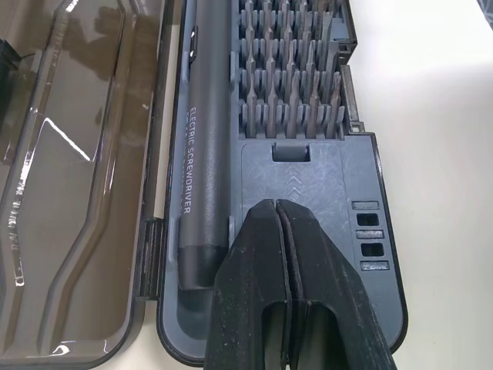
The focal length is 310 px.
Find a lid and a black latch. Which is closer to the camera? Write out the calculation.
Lid: pixel (78, 68), depth ~ 14.9 cm
Black latch: pixel (151, 262), depth ~ 10.9 cm
Compare the depths: 10.9 < 14.9
Closer: black latch
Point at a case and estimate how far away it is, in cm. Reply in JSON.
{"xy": [88, 252], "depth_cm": 11.6}
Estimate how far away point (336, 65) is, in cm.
13.3
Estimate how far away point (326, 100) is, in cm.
12.8
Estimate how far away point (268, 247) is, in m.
0.068
